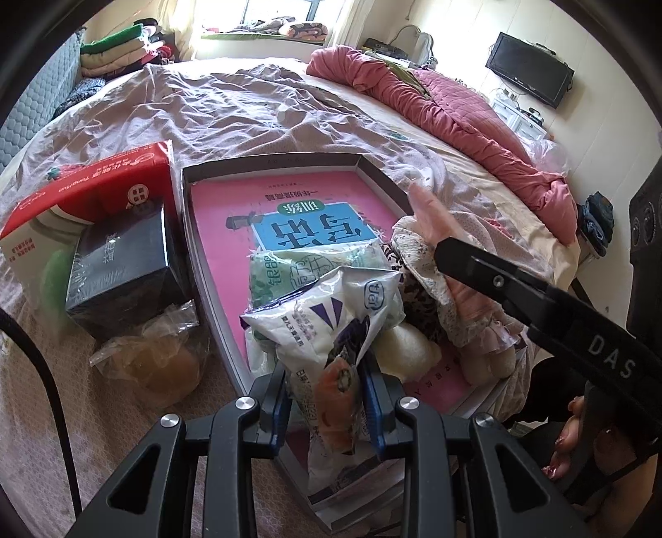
The distance separating the shallow dark tray at (269, 159) and the white plastic packet at (331, 315) is roughly 22.6 cm.
The distance separating the surface at (381, 433) and the green-and-white packet at (298, 265) is roughly 9.2 cm.
The distance separating the black box at (120, 269) and the floral cloth at (418, 257) is roughly 17.5 cm.
The distance separating the surface at (266, 283) and the surface at (195, 269) is roughly 5.3 cm.
The distance separating the surface at (348, 425) and the surface at (149, 214) is roughly 16.6 cm.
